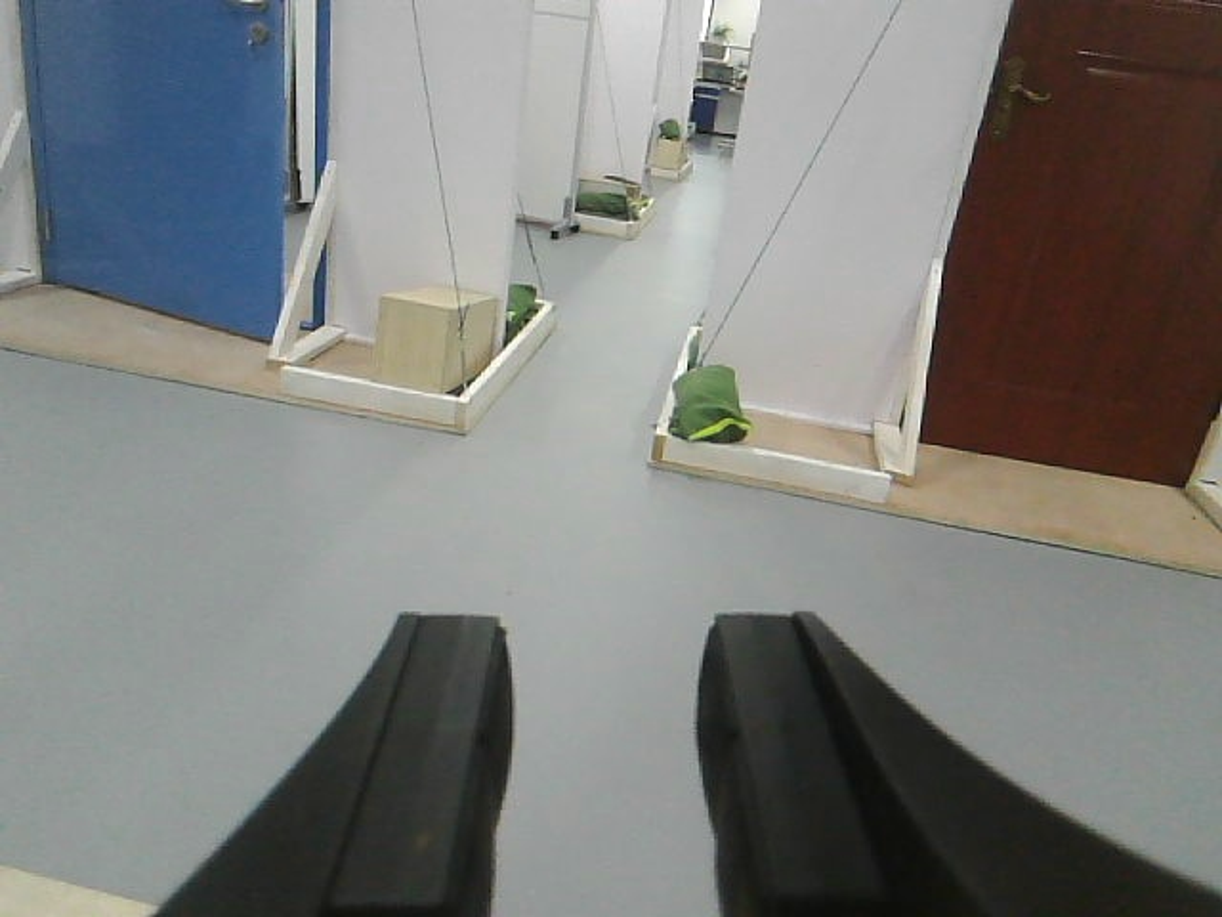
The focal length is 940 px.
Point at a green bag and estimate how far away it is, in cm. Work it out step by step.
Position in the image: (711, 405)
Endpoints: (674, 405), (739, 405)
Apparent size = 739 − 674 = 65 px
Actual size ≈ 18.0 cm
Distance = focal length × actual size / apparent size = 940 × 18.0 / 65 = 260.3 cm
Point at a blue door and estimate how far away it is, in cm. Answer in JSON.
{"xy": [163, 153], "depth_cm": 300.0}
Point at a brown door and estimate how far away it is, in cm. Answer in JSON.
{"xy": [1108, 230], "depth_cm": 272.6}
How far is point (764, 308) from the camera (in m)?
2.958
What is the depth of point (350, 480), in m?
2.260
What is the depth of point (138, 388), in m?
2.627
